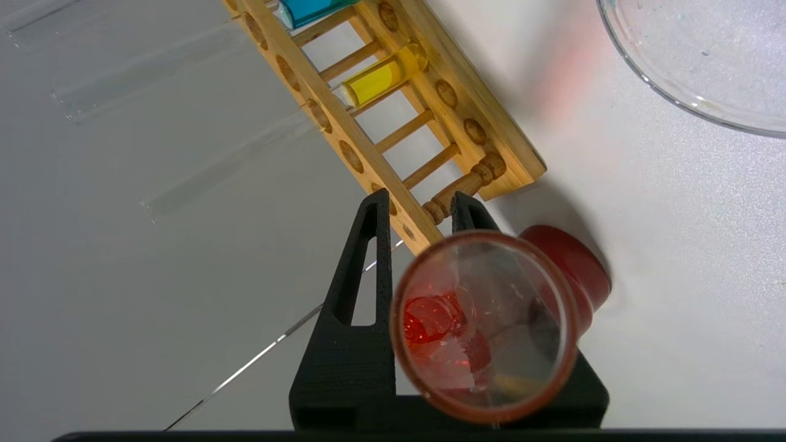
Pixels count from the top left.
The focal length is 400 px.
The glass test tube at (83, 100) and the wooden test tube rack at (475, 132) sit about 389 mm from each other.
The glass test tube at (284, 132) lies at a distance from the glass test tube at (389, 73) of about 222 mm.
